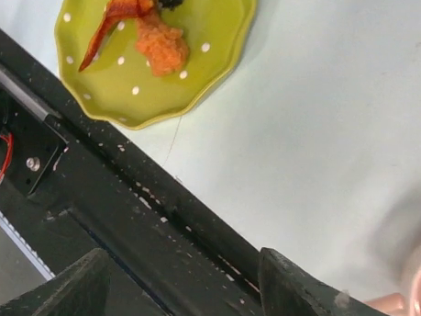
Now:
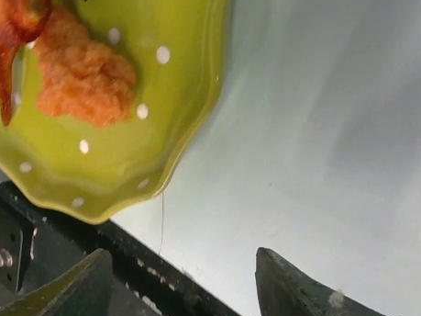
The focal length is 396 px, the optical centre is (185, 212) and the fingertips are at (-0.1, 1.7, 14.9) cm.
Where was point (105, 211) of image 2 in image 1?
[142, 123]
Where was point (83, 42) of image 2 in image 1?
[166, 27]
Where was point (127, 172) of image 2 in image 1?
[160, 108]
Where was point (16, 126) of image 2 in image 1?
[87, 72]
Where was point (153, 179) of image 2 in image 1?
[179, 109]
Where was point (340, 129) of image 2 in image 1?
[292, 101]
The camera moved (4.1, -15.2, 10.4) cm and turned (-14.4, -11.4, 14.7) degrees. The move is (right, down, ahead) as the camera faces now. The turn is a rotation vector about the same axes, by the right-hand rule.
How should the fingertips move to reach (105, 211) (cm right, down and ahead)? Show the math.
In image 1: (142, 123)
Lens distortion: small
With the camera's turn undone = (142, 123) rotated by (14.4, 11.4, -14.7) degrees = (184, 17)
Parallax in y = 17 - 211 = -194 px
Pixels from centre = 17 - 212 = -195 px
Depth = (focal length × move down - pixels from centre × move ahead) / parallax = (396 × (-15.2) - (-195) × 10.4) / (-194) = (-6019.2 - (-2028)) / (-194) = -3991.2 / (-194) = 20.6 cm
Right of the camera = (x - centre x) × depth / focal length = (105 - 185) × 20.6 / 396 = -4.2 cm
Down from the camera = (y - centre y) × depth / focal length = (211 - 212) × 20.6 / 396 = -0.1 cm
From the fingertips = (right, down, depth) - fingertips = (-4.2, -0.1, 20.6) - (-0.1, 1.7, 14.9) = (-4.1, -1.8, 5.7) cm
Between the fingers? no
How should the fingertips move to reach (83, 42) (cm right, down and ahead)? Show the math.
In image 1: (166, 27)
Lens distortion: small
With the camera's turn undone = (166, 27) rotated by (14.4, 11.4, -14.7) degrees = (180, -109)
Parallax in y = -109 - 42 = -151 px
Pixels from centre = -109 - 212 = -321 px
Depth = (focal length × move down - pixels from centre × move ahead) / parallax = (396 × (-15.2) - (-321) × 10.4) / (-151) = (-6019.2 - (-3338.4)) / (-151) = -2680.8 / (-151) = 17.8 cm
Right of the camera = (x - centre x) × depth / focal length = (83 - 185) × 17.8 / 396 = -4.6 cm
Down from the camera = (y - centre y) × depth / focal length = (42 - 212) × 17.8 / 396 = -7.6 cm
From the fingertips = (right, down, depth) - fingertips = (-4.6, -7.6, 17.8) - (-0.1, 1.7, 14.9) = (-4.5, -9.3, 2.9) cm
Between the fingers? no
